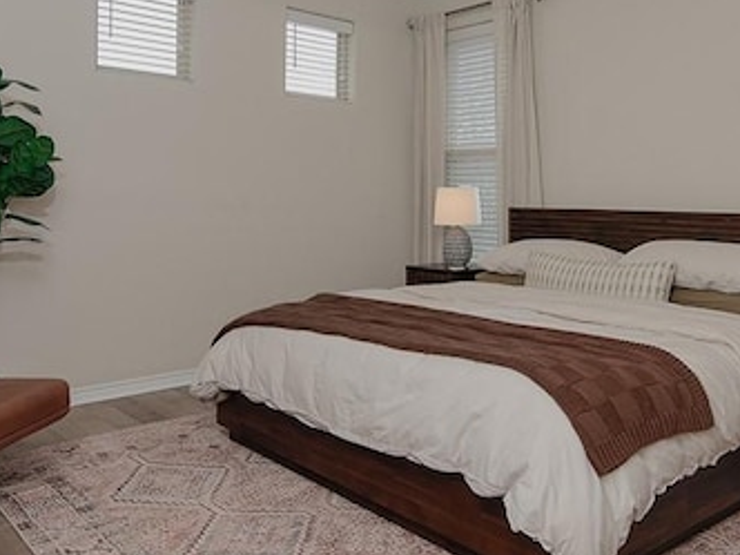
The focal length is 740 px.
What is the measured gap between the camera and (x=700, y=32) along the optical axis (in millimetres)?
4088

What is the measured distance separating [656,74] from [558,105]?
73 cm

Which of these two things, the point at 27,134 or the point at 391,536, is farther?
the point at 27,134

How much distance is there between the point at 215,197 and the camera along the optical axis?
4.89 m

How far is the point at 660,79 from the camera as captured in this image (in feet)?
14.2

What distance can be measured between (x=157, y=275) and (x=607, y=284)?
2695mm

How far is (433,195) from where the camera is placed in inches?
228

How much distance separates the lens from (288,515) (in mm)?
2899

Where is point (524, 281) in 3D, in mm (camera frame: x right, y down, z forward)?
(909, 19, 4327)

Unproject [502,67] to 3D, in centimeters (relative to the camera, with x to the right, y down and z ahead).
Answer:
(95, -150, 515)

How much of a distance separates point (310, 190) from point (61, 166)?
1.74 m

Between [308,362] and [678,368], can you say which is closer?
[678,368]

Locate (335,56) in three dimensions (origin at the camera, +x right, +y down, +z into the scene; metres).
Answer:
(-0.26, -1.67, 5.51)

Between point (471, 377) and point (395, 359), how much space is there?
14.1 inches

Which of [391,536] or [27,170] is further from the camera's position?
[27,170]

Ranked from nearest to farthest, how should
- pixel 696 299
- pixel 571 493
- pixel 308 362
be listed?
pixel 571 493 → pixel 308 362 → pixel 696 299

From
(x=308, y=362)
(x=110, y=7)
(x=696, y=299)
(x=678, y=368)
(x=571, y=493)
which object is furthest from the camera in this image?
(x=110, y=7)

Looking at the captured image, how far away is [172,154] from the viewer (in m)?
4.67

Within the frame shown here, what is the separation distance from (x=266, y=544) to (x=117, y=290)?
2341 millimetres

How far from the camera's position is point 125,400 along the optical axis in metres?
4.52

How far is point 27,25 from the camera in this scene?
13.3 ft

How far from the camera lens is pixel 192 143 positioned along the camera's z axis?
4.75m

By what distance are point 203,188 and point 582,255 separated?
242 cm
